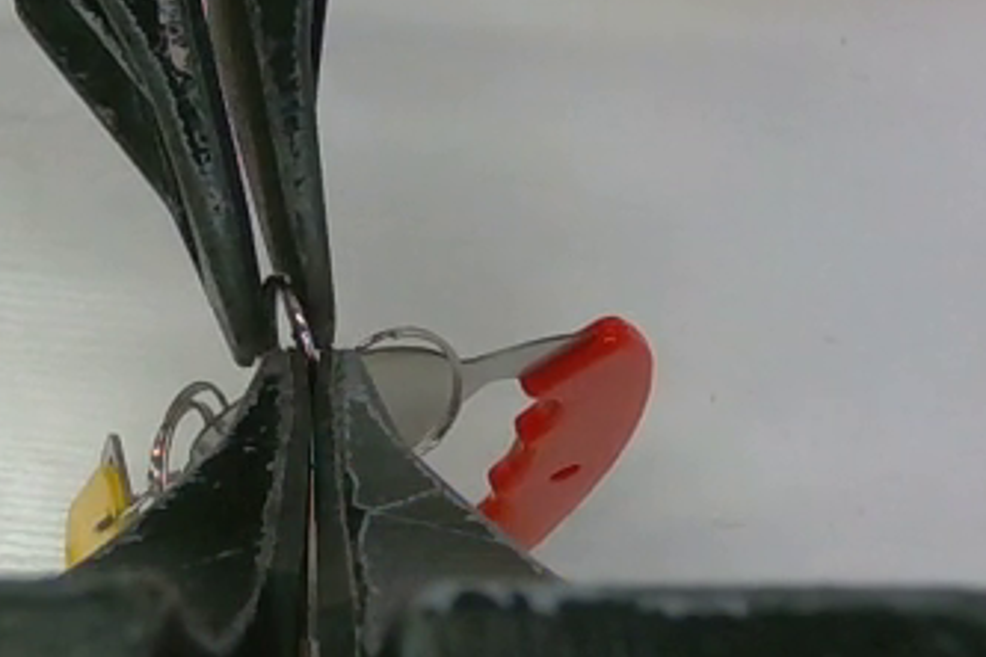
### With the gripper at the image centre, which of its sides is more likely to bump the yellow key near [105, 501], left or right?
left

### Is the claim 'the yellow key near [105, 501] is not on the right side of the photo' correct?
yes

